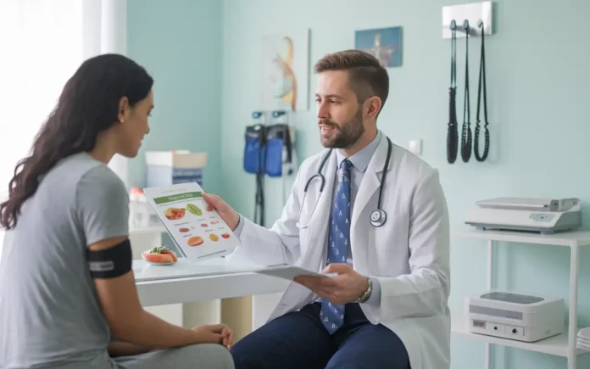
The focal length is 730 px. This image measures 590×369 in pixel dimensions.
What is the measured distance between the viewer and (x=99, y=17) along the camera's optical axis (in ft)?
11.8

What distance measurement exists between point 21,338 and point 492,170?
228cm

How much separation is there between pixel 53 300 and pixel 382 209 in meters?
0.96

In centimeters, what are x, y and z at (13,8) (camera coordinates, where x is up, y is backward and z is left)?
(80, -331, 128)

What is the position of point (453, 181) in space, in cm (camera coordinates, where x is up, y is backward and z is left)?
(1, -330, -72)

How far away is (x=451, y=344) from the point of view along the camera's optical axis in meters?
3.35

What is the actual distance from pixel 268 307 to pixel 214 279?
45 centimetres

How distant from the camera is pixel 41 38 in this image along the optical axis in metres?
3.44

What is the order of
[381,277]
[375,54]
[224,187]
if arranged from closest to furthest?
[381,277] → [375,54] → [224,187]

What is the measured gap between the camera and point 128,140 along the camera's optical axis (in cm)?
154

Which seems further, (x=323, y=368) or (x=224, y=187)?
(x=224, y=187)

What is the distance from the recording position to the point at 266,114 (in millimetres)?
4109

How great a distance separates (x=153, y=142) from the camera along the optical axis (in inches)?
160

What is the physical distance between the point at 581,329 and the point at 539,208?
0.47m

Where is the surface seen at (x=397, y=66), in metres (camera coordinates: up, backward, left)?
(0.56, -3.49, -0.49)

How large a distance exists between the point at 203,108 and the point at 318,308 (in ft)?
7.84

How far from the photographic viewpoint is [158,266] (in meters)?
2.10

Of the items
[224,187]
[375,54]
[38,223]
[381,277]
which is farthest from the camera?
[224,187]

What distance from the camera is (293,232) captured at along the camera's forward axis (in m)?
2.29

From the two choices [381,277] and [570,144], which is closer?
[381,277]

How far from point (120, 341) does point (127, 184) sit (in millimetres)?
2331

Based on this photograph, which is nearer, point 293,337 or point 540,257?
point 293,337

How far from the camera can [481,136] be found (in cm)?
321
